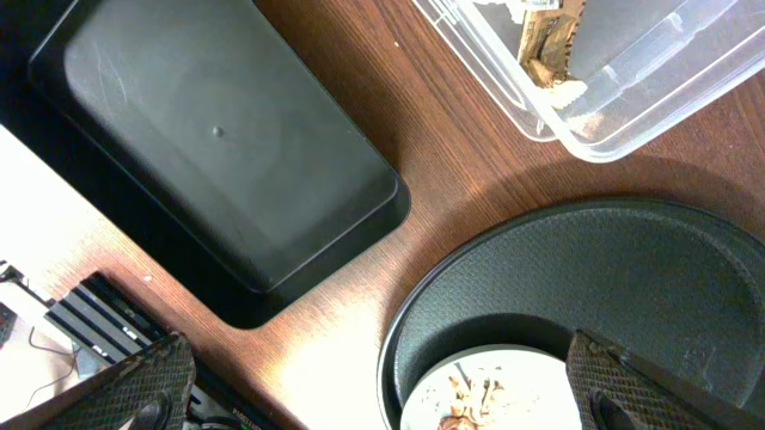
[request] I want to know the distance between the gripper fingertips and the round tray at (630, 269).
[reply] 307mm in a straight line.
[request] Along the approach axis only, how far from the fingertips to the shallow black rectangular tray at (165, 102)?
[reply] Estimated 228mm.
[request] Estimate how far the shallow black rectangular tray at (165, 102) sits to the left or right of the gripper tips.
[reply] 163mm to the left, approximately.
